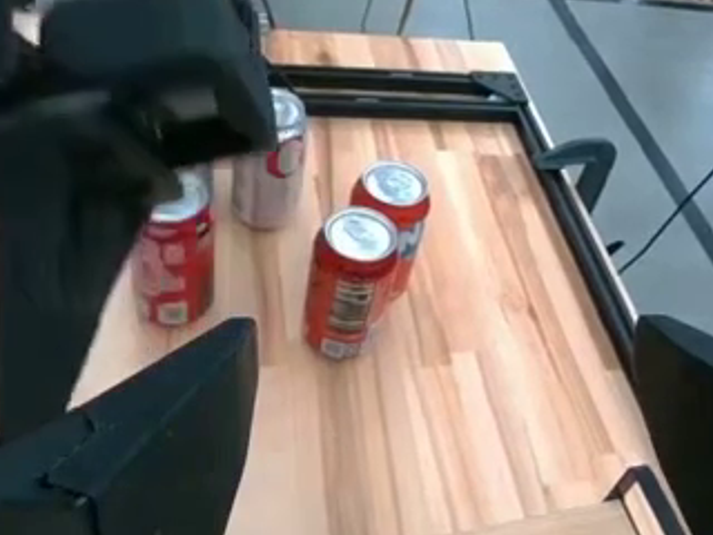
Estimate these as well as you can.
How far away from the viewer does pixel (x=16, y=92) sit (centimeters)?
17.7 centimeters
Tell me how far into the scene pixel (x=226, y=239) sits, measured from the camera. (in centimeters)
67.7 centimeters
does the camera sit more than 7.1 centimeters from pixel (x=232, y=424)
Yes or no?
yes
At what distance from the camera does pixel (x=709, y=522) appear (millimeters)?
87 millimeters
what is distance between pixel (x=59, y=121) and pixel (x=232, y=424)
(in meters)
0.095 meters
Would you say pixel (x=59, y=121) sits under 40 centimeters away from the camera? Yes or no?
yes
